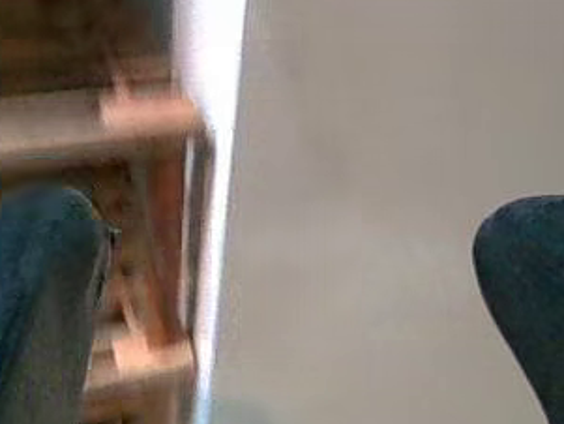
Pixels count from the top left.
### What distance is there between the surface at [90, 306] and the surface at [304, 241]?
0.335 meters.

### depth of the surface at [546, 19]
0.390 meters.

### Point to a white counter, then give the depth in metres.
[446, 171], 0.433 meters

